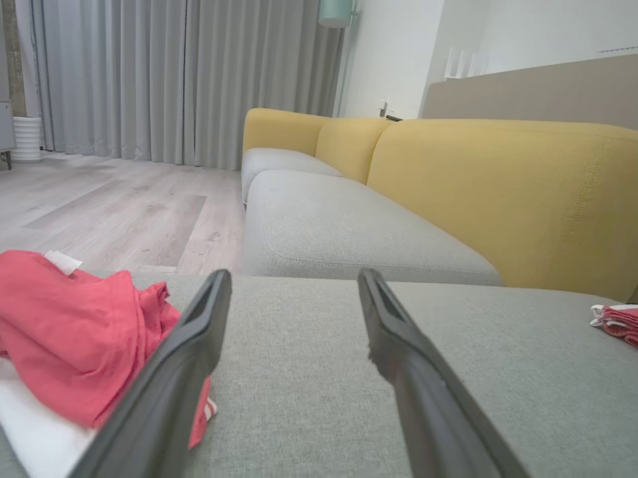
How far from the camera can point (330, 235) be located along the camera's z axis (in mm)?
719

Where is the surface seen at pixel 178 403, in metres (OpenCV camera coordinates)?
(-0.028, 0.033, 0.061)

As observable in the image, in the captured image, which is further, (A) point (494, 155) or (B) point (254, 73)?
(B) point (254, 73)

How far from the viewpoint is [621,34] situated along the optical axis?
1162mm

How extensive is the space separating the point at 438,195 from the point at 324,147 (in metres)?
1.577

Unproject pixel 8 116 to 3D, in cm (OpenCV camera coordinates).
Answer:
(-216.0, -86.5, 205.3)

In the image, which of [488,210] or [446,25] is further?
[446,25]

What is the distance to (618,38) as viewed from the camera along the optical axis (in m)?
1.171

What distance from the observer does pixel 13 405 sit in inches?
6.93

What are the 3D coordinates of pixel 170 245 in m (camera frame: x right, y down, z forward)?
(-0.659, 0.027, 1.395)

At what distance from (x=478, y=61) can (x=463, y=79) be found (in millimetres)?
365

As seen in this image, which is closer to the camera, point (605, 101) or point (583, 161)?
point (583, 161)

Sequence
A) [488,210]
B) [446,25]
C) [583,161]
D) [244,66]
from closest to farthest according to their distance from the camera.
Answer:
1. [583,161]
2. [488,210]
3. [446,25]
4. [244,66]

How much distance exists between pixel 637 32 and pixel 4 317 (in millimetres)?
1733

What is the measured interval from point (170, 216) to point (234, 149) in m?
1.953

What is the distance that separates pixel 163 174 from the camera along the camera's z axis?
2756mm

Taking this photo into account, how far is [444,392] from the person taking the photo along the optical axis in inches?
2.52

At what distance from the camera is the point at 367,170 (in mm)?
1761

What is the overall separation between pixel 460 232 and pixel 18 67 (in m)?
3.318

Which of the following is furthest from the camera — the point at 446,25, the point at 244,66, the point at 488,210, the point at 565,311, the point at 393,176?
the point at 244,66

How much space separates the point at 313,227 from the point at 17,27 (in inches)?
127.49

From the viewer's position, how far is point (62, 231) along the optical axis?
1.333 metres

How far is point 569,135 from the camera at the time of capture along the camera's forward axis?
74.7 centimetres
